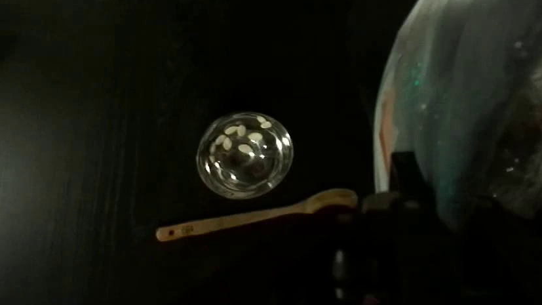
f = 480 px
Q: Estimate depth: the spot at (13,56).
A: Roughly 59 cm
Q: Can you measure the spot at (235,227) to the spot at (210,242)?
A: Roughly 4 cm
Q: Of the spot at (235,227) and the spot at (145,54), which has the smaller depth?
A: The spot at (145,54)
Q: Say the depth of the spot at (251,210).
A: Roughly 74 cm
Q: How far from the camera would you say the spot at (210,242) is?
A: Roughly 74 cm
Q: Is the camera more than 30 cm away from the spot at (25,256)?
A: Yes
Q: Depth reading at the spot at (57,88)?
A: Roughly 61 cm
